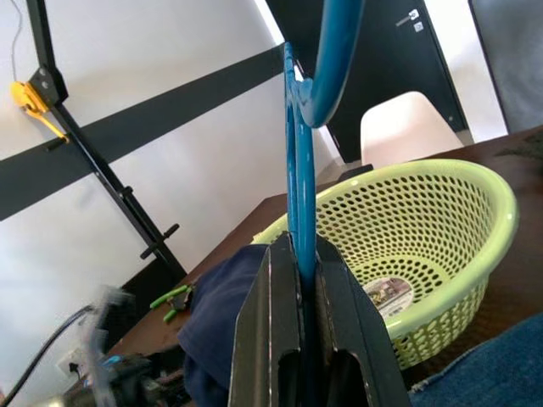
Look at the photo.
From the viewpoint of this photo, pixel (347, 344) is 2.5 inches away.
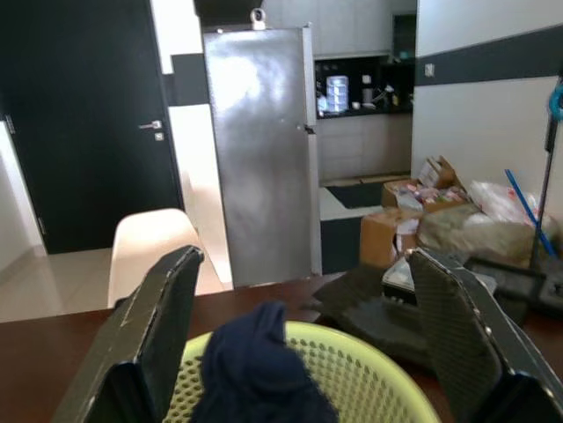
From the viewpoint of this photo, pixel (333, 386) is 15.5 inches away.
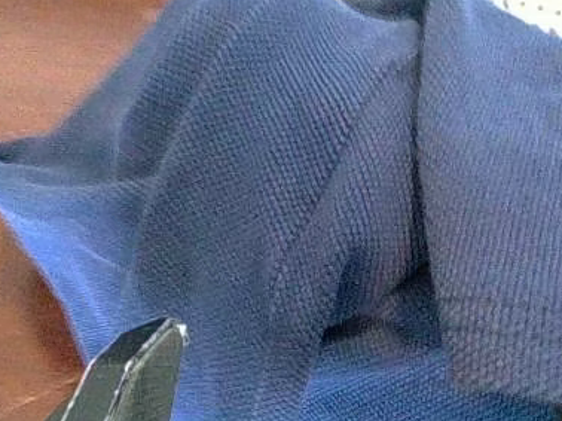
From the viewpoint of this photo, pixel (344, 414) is 4.3 inches away.
